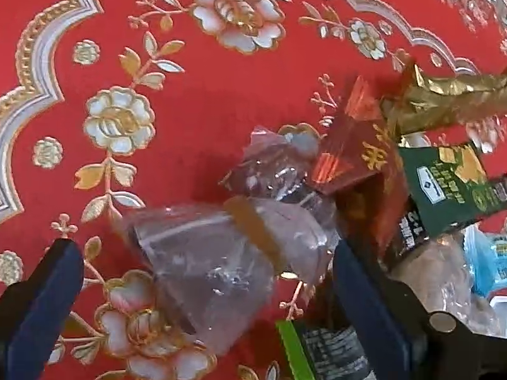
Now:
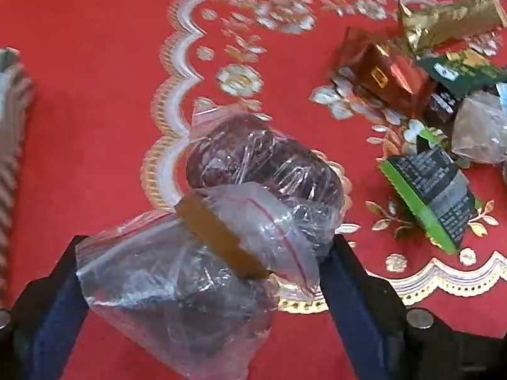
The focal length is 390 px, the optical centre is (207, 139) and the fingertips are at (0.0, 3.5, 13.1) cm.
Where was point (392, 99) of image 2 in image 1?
[341, 204]
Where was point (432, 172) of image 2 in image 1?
[347, 362]
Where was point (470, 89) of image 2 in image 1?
[446, 230]
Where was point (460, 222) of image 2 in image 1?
out of view
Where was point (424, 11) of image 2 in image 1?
[439, 76]
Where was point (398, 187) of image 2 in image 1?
[292, 359]
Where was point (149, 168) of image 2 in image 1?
out of view
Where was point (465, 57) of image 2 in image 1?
[460, 161]
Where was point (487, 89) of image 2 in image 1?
[458, 235]
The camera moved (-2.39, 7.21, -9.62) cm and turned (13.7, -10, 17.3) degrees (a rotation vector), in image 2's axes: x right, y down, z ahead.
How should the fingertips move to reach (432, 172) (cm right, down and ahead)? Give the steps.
In image 1: (347, 362)
Lens distortion: too large to triangulate
Depth ≈ 17.5 cm
Right of the camera ≈ 11.6 cm
Down from the camera ≈ 1.7 cm
Offset = (right, down, depth) - fingertips = (11.6, 1.7, 17.5) - (0.0, 3.5, 13.1) = (11.6, -1.8, 4.4) cm
Would the fingertips close on that exact spot? no
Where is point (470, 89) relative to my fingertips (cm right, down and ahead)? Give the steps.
In image 1: (446, 230)
Lens distortion: too large to triangulate
Depth ≈ 22.9 cm
Right of the camera ≈ 18.7 cm
Down from the camera ≈ -3.5 cm
Offset = (right, down, depth) - fingertips = (18.7, -3.5, 22.9) - (0.0, 3.5, 13.1) = (18.7, -7.0, 9.8) cm
Would the fingertips close on that exact spot? no
